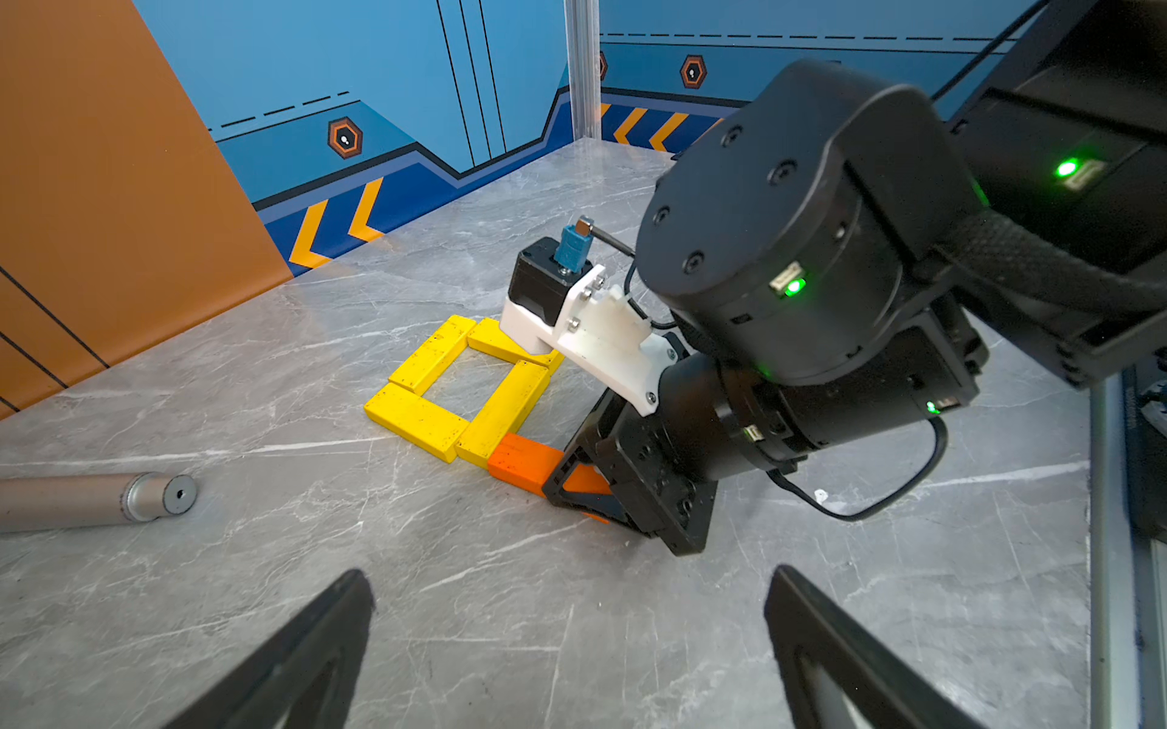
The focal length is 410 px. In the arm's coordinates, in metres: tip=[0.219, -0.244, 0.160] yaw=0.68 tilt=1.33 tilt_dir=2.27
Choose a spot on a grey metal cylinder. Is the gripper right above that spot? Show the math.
Grey metal cylinder: pixel (111, 492)
Going straight down, the gripper lands at: (590, 725)
Offset right in the image ≈ -0.315 m
Offset up in the image ≈ 0.111 m
Image right, in the arm's axes = (cos(yaw), sin(yaw)) = (cos(0.68), sin(0.68)) = (0.778, 0.629)
Image up, in the arm's axes = (-sin(yaw), cos(yaw)) = (-0.629, 0.778)
Move = offset right * image right + offset up * image up = -0.315 * (0.778, 0.629) + 0.111 * (-0.629, 0.778) = (-0.315, -0.112) m
New position = tip + move = (0.219, -0.244) + (-0.315, -0.112) = (-0.096, -0.356) m
Distance to move = sqrt((-0.315)^2 + (-0.112)^2) = 0.334 m
Lined up (within 0.02 m)? 0.334 >= 0.02, so no
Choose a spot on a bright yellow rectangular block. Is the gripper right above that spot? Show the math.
Bright yellow rectangular block: pixel (512, 401)
Going straight down, the gripper lands at: (590, 725)
Offset right in the image ≈ -0.055 m
Offset up in the image ≈ 0.182 m
Image right, in the arm's axes = (cos(yaw), sin(yaw)) = (cos(0.68), sin(0.68)) = (0.778, 0.629)
Image up, in the arm's axes = (-sin(yaw), cos(yaw)) = (-0.629, 0.778)
Move = offset right * image right + offset up * image up = -0.055 * (0.778, 0.629) + 0.182 * (-0.629, 0.778) = (-0.157, 0.107) m
New position = tip + move = (0.219, -0.244) + (-0.157, 0.107) = (0.062, -0.137) m
Distance to move = sqrt((-0.157)^2 + 0.107^2) = 0.190 m
Lined up (within 0.02 m)? 0.190 >= 0.02, so no
